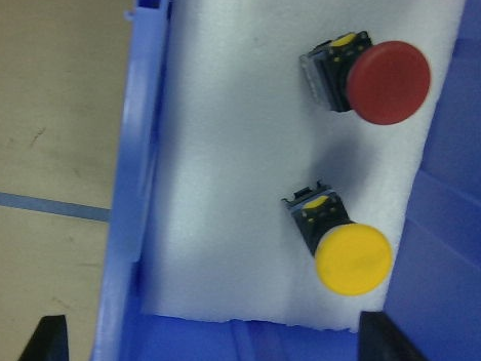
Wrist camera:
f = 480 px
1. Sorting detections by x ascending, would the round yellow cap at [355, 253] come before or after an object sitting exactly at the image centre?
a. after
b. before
a
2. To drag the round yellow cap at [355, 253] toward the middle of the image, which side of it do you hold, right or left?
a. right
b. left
b
